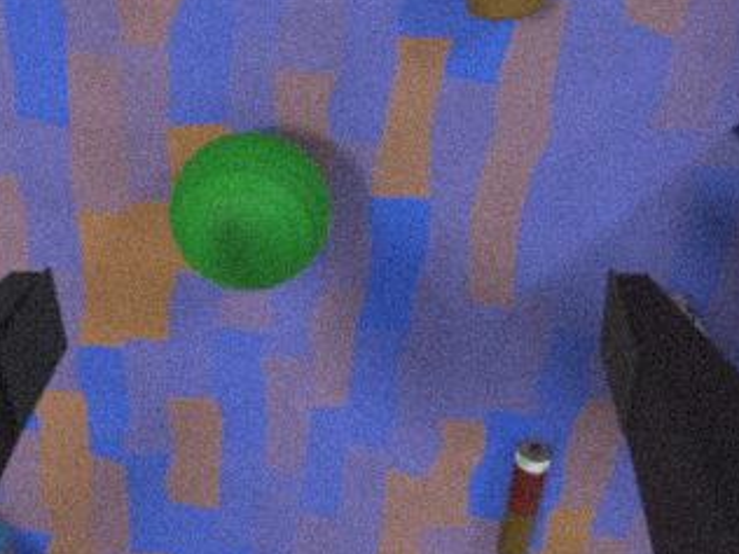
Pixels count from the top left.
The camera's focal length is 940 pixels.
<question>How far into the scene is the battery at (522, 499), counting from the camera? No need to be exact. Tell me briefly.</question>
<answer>Its depth is about 298 millimetres.</answer>
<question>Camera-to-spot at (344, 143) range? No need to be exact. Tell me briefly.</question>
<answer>I'd say 246 millimetres.</answer>
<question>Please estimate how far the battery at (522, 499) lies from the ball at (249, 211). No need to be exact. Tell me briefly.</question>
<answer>They're about 139 millimetres apart.</answer>
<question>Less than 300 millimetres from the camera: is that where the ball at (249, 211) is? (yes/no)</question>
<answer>yes</answer>
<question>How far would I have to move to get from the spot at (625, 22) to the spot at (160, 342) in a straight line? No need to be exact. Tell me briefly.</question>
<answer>161 millimetres</answer>
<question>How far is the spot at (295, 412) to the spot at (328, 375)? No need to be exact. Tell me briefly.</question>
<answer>Best guess: 18 millimetres.</answer>
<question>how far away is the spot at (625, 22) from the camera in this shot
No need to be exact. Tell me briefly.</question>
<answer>About 223 millimetres.</answer>
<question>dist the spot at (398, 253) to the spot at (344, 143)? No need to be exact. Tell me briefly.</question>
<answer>The distance is about 37 millimetres.</answer>
